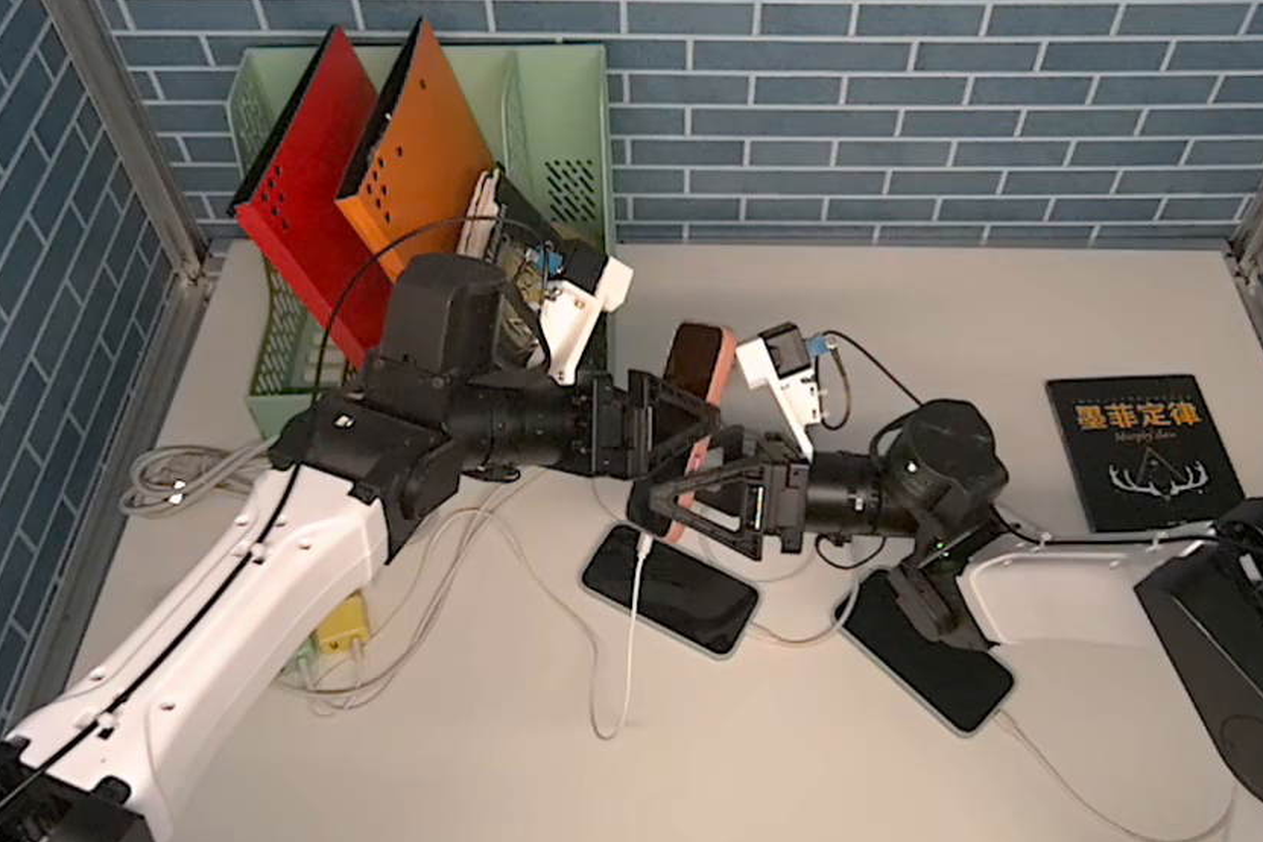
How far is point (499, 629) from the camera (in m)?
0.945
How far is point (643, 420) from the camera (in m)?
0.680
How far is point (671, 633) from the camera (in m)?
0.939
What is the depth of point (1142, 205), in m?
1.237
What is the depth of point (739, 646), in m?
0.935
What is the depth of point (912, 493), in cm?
71.7
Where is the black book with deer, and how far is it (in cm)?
(1140, 449), 105.5 cm
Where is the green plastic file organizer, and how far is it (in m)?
(546, 122), 1.075 m
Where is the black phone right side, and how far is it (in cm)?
(965, 683), 90.8 cm
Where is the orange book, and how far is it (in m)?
(421, 155), 0.903 m
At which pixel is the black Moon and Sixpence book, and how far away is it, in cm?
(528, 242), 99.9 cm
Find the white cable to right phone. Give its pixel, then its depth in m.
(1000, 712), 0.898 m
